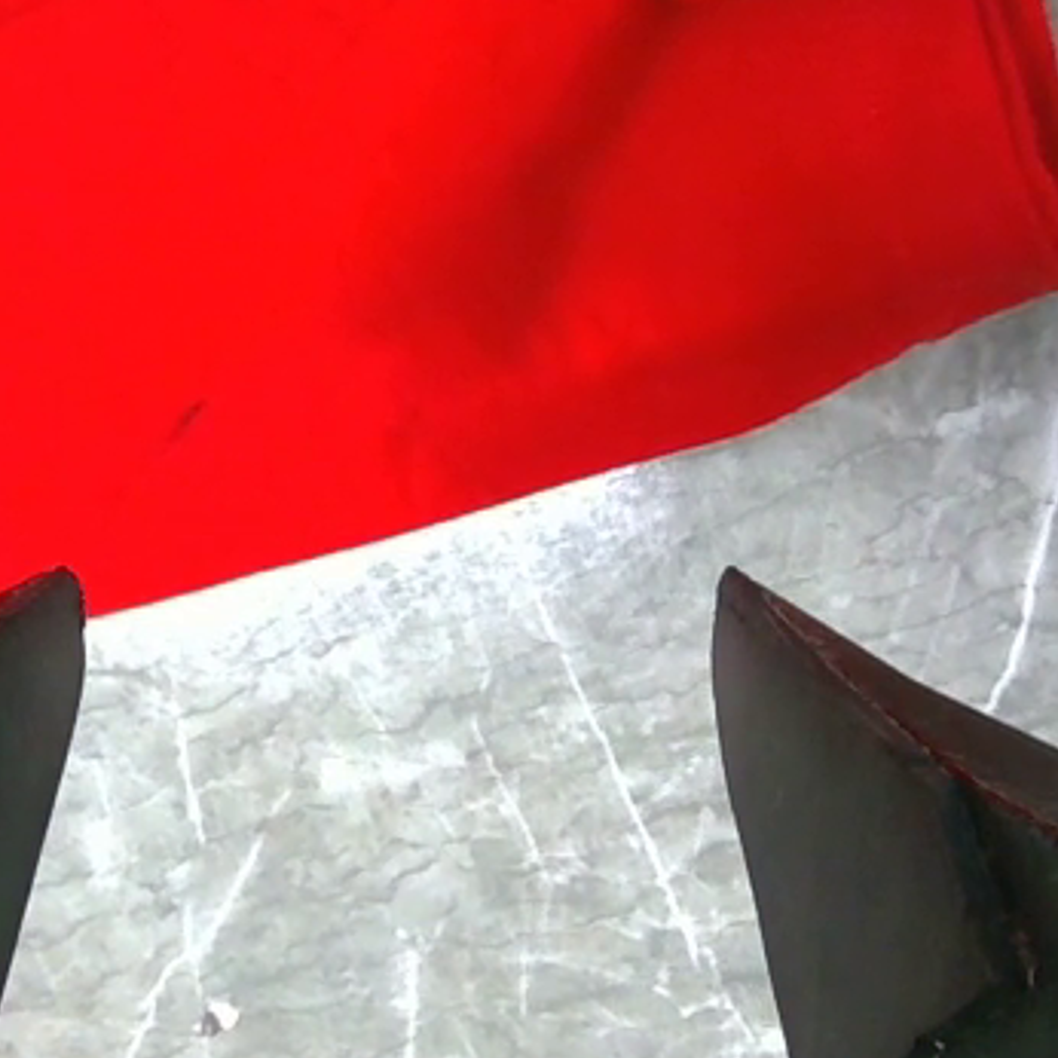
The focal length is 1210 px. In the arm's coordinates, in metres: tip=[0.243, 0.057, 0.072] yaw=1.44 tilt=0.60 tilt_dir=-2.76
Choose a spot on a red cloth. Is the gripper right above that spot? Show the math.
Red cloth: at (154, 157)
Spot straight below the gripper: (523, 443)
Gap right in the picture ≈ -0.064 m
Gap up in the picture ≈ 0.045 m
Picture right, in the arm's axes = (cos(yaw), sin(yaw)) = (cos(1.44), sin(1.44)) = (0.130, 0.991)
Picture up, in the arm's axes = (-sin(yaw), cos(yaw)) = (-0.991, 0.130)
Move = gap right × picture right + gap up × picture up = -0.064 × (0.130, 0.991) + 0.045 × (-0.991, 0.130) = (-0.053, -0.058) m
Goal = tip + move = (0.243, 0.057) + (-0.053, -0.058) = (0.190, -0.001) m
Distance to move = √((-0.053)² + (-0.058)²) = 0.079 m
Lined up (within 0.02 m)? 0.079 ≥ 0.02, so no
